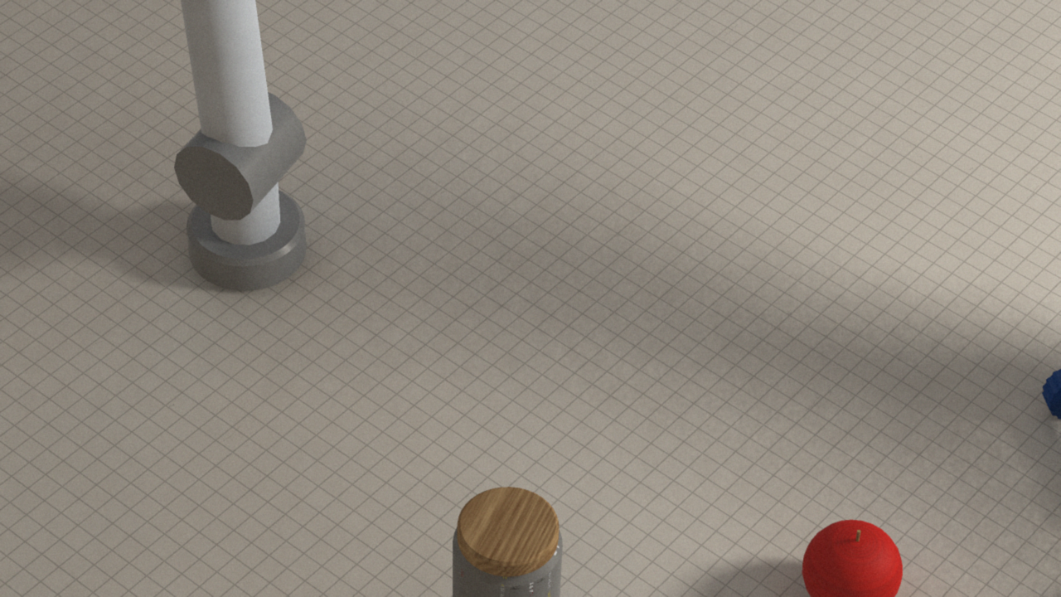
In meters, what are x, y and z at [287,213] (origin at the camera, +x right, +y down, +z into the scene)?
(-0.191, -0.067, 2.113)

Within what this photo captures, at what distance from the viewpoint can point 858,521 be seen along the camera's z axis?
1877mm

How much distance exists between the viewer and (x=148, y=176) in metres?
2.190

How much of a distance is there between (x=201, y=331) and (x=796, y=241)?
480 millimetres

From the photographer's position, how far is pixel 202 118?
6.598 ft

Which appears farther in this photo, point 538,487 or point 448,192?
point 448,192

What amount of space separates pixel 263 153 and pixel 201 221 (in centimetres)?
10.9

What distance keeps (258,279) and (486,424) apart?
0.736 feet

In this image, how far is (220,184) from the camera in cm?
202.7

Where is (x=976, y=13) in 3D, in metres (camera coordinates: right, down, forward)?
(0.391, -0.250, 2.359)

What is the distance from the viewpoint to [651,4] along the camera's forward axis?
2.357 metres

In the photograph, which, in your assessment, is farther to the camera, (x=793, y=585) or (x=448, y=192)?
(x=448, y=192)

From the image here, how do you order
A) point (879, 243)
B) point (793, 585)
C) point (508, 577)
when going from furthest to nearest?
point (879, 243), point (793, 585), point (508, 577)

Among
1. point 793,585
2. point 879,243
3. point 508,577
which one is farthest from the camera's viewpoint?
point 879,243

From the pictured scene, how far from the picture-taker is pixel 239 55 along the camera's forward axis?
6.425ft

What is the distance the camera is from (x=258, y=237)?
2086mm

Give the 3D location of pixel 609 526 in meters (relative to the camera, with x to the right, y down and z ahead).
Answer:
(0.057, 0.165, 1.945)

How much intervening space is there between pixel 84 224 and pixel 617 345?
0.442m

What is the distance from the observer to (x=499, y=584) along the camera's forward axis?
1.750m

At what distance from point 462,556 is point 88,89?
2.263 ft

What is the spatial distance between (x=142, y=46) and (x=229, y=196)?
0.321 metres

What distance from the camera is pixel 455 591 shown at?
1.792m
